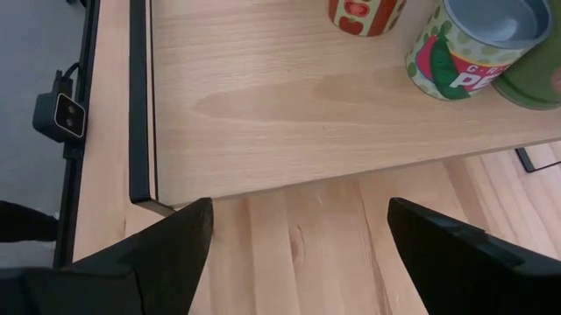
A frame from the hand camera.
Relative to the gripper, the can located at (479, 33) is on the right.
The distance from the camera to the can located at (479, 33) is 17.1 cm.
